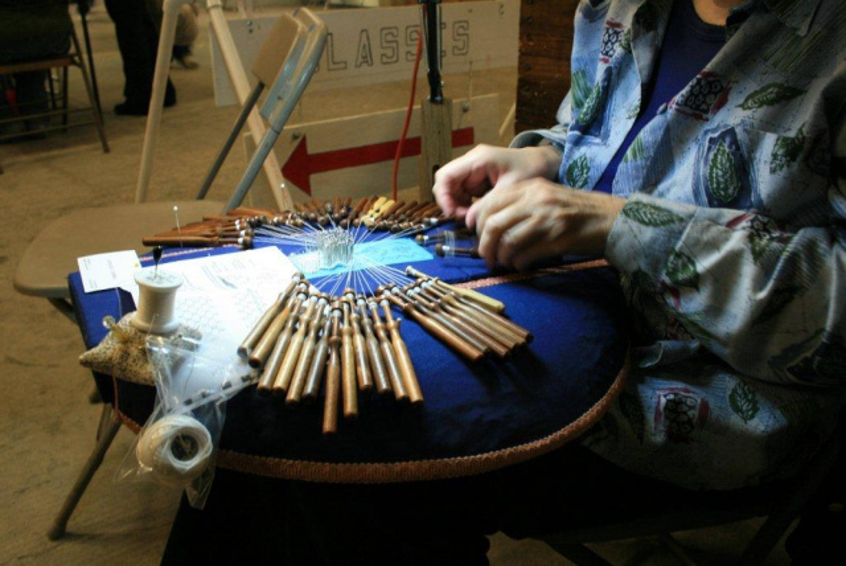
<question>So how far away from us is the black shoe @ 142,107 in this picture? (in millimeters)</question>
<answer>Roughly 4281 millimetres</answer>
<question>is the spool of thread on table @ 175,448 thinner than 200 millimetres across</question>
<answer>Yes</answer>
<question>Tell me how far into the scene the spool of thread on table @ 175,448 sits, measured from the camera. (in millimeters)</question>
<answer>Roughly 891 millimetres</answer>
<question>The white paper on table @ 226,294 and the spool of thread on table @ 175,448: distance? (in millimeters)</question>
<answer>Roughly 246 millimetres</answer>
